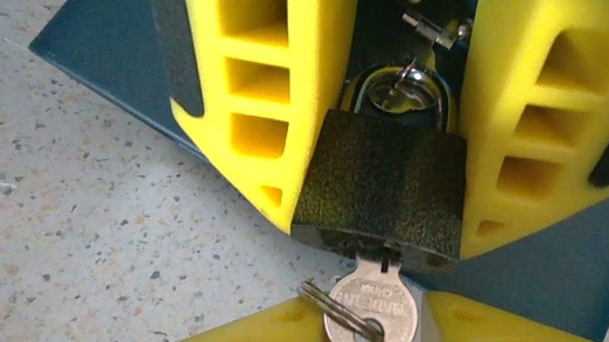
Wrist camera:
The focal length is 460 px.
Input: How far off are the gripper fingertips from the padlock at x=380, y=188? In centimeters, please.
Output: ~2.9 centimetres
